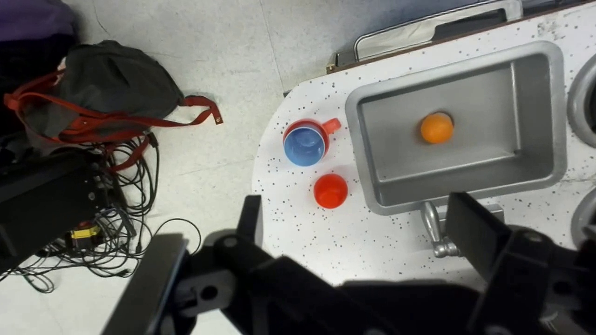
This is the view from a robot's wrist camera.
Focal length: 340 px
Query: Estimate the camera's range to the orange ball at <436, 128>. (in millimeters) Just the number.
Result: 468
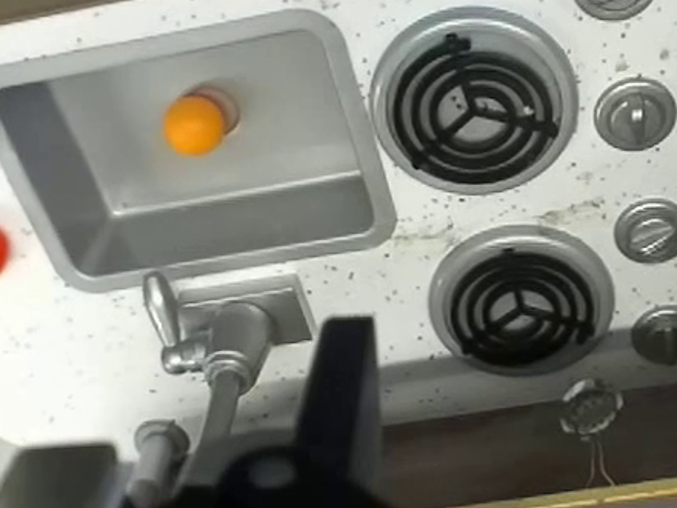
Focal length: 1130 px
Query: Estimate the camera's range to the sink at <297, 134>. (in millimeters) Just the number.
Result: 812
